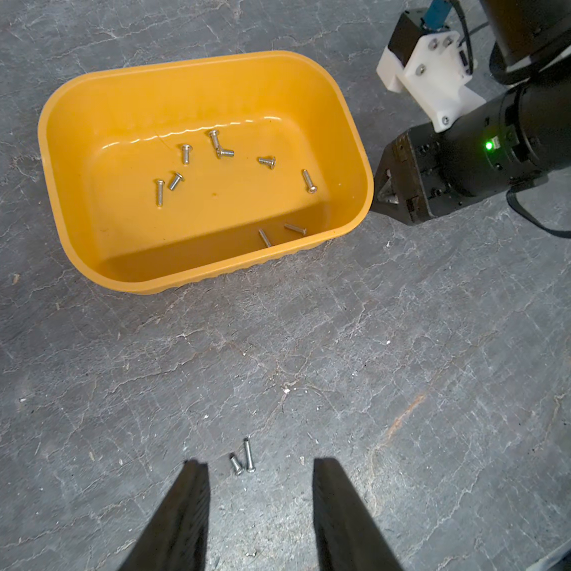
- Compute the distance between the fingertips and the yellow-orange storage box at 62,171.
- roughly 25.1 cm
